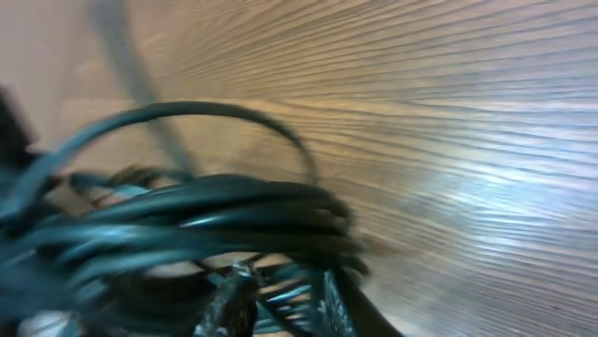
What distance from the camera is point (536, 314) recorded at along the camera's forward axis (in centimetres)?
17.5

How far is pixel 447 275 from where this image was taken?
20.5cm

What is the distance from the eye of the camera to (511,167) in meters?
0.194

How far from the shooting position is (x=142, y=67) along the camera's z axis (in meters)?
0.542

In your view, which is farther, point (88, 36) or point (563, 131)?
point (88, 36)

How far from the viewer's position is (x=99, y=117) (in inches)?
24.52

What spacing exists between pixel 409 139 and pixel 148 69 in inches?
18.82

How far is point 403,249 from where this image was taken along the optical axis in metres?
0.225

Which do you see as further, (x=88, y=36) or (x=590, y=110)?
(x=88, y=36)

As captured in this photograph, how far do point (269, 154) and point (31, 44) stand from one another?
80.2cm

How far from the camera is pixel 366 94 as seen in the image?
0.870 ft

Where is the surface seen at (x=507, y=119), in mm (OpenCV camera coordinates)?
(141, -32, 200)

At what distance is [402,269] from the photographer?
223mm

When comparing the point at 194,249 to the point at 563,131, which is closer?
the point at 194,249

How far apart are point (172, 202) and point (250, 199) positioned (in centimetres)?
2.1

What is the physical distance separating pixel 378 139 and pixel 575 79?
126mm

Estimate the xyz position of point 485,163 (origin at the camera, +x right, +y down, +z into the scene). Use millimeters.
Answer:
(128, -2, 203)
